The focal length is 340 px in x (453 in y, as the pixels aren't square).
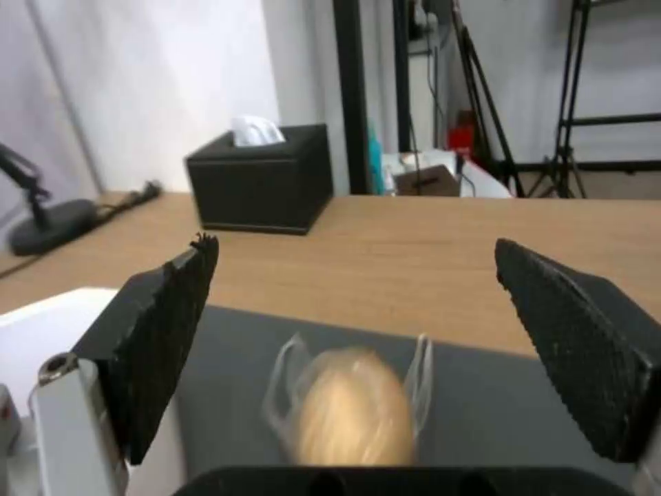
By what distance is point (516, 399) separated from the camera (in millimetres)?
258

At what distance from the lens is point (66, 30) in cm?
72.3

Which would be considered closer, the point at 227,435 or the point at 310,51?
the point at 227,435

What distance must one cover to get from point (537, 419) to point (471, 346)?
7.0 cm

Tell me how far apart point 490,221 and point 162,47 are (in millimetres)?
635

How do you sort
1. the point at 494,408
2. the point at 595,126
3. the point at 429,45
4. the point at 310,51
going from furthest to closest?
the point at 595,126 → the point at 429,45 → the point at 310,51 → the point at 494,408

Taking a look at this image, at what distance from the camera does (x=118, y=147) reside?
2.591 ft

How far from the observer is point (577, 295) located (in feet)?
0.287

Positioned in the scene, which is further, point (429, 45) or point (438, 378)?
point (429, 45)

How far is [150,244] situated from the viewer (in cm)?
56.5

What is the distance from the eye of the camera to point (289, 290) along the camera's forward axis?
1.348 ft

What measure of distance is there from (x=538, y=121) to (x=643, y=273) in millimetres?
2635

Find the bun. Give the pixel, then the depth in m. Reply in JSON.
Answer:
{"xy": [354, 406], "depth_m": 0.199}

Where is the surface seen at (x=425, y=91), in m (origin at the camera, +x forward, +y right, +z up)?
(1.598, 0.442, 0.544)

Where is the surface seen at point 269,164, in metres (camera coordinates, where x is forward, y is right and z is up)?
(0.502, -0.094, 0.089)

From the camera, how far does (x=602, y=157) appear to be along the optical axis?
2422mm

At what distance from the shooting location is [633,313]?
3.13 inches

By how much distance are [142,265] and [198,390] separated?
0.879ft
